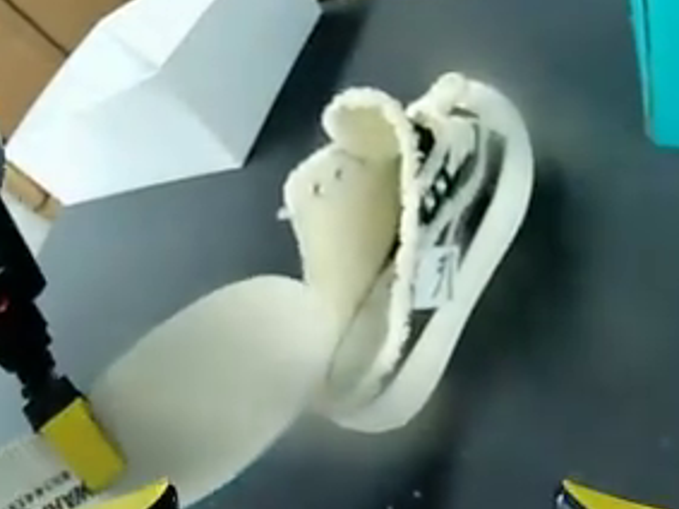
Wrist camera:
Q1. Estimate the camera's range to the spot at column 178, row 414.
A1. 8.8 inches

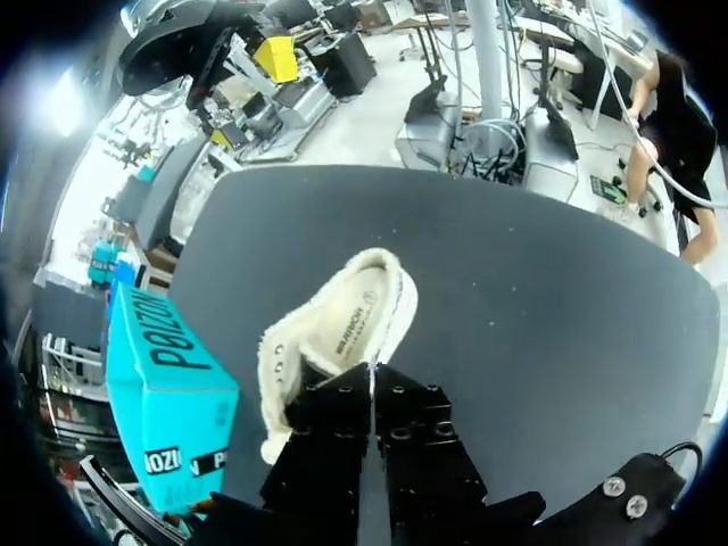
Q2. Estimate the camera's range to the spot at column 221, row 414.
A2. 10.1 inches

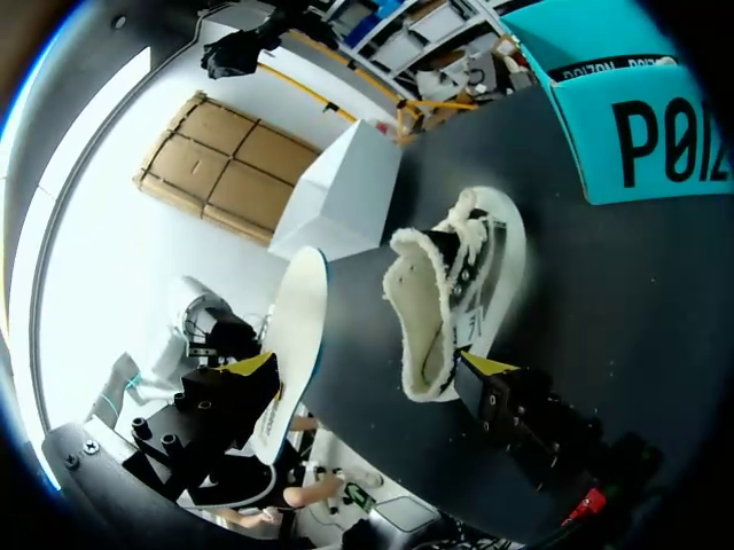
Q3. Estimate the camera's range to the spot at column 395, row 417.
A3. 11.4 inches

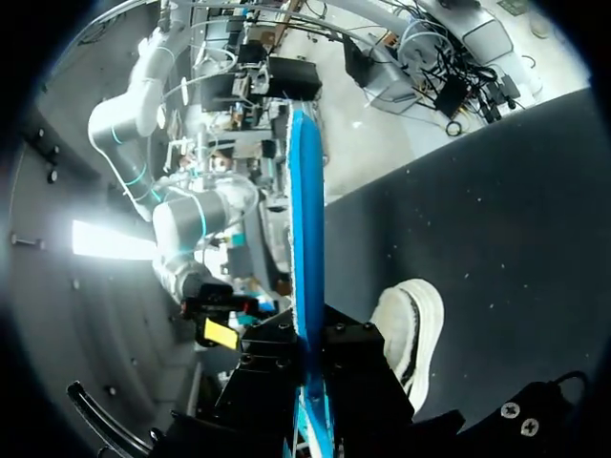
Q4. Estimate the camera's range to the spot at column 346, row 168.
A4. 60.0 inches

